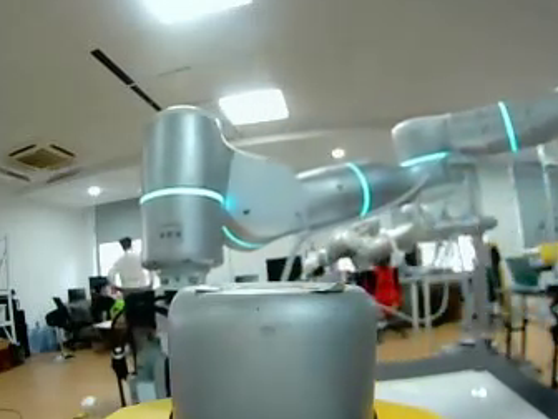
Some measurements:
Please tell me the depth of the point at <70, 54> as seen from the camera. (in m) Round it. 2.0 m
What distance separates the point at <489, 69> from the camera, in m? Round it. 2.7 m
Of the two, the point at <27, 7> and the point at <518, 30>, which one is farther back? The point at <518, 30>
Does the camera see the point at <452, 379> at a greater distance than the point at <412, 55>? No
